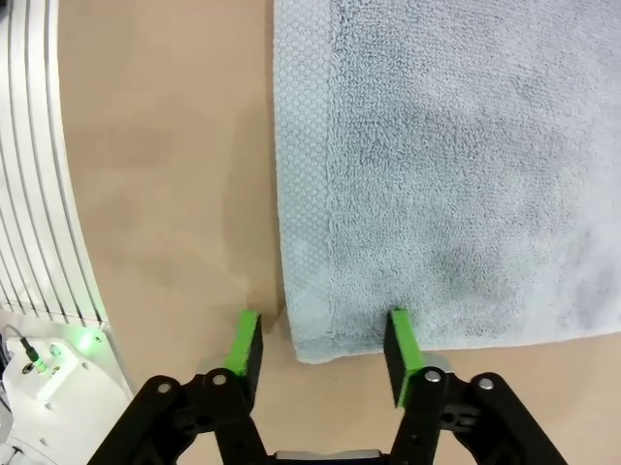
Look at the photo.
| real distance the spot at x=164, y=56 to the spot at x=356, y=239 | 101 mm |
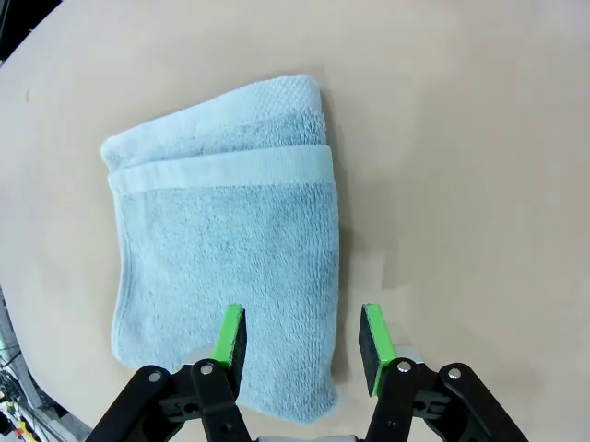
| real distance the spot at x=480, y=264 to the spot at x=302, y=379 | 117 mm |
